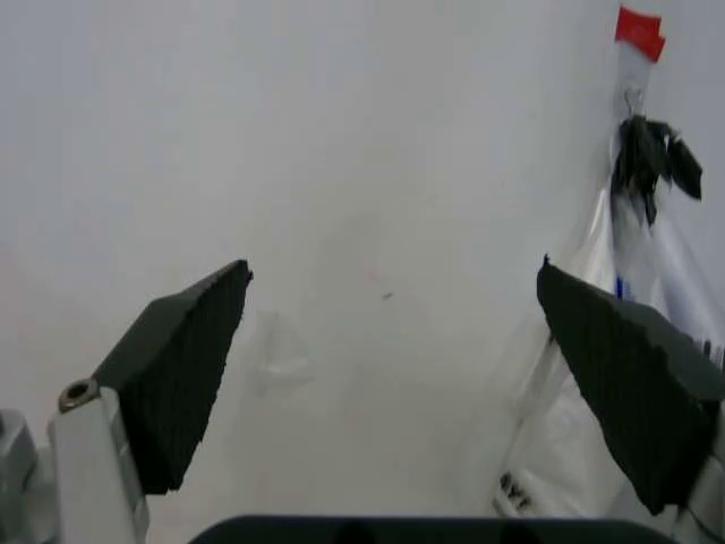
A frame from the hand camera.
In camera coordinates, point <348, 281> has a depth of 16 inches.
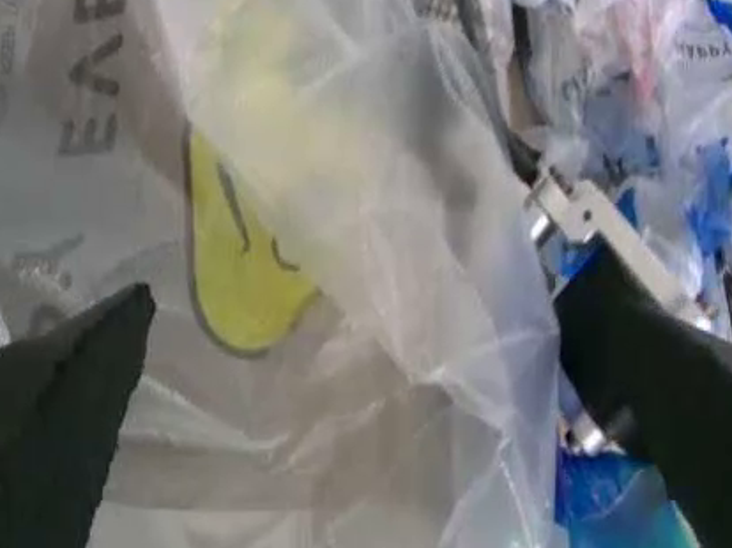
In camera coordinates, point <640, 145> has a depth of 30 inches.
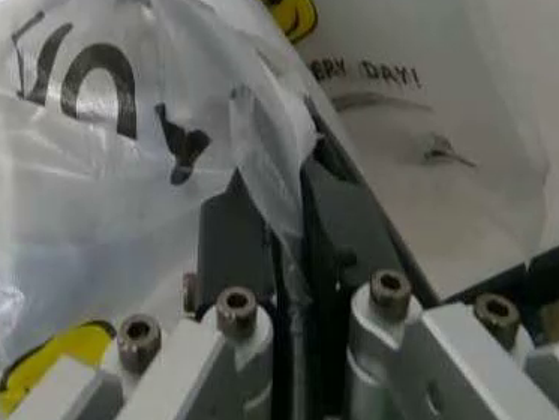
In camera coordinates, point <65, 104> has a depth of 5 inches.
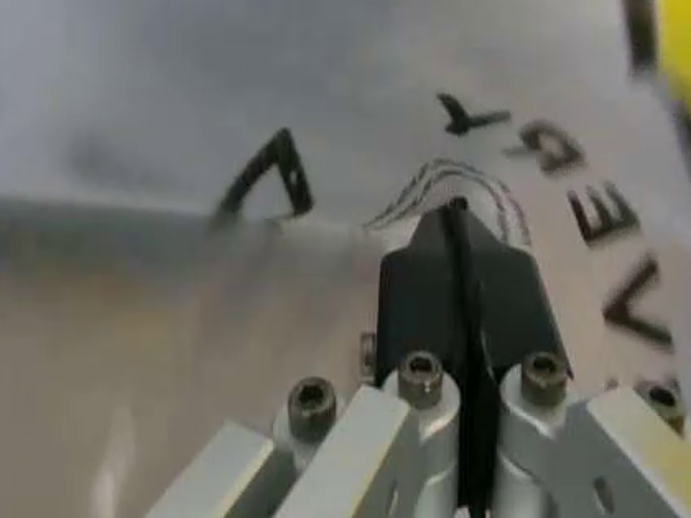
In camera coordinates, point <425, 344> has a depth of 4 inches.
